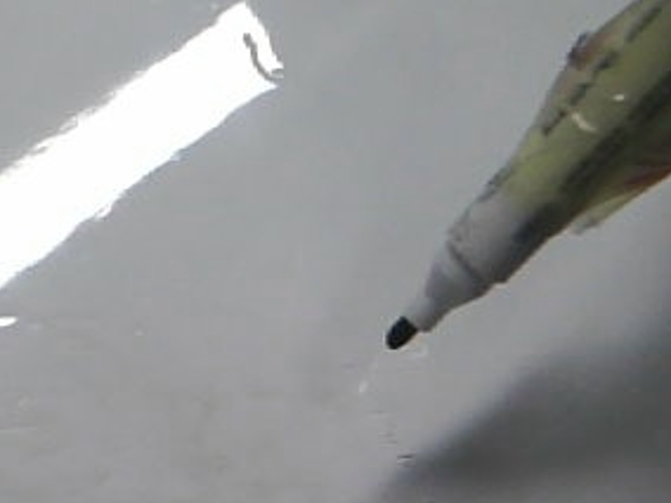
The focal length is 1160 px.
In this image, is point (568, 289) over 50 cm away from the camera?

no

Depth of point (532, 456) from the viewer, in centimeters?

26.1 cm from the camera.

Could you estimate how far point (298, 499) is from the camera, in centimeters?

The camera is 24.6 cm from point (298, 499).

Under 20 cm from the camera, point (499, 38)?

no

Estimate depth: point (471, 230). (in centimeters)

Estimated at 22.8 cm.

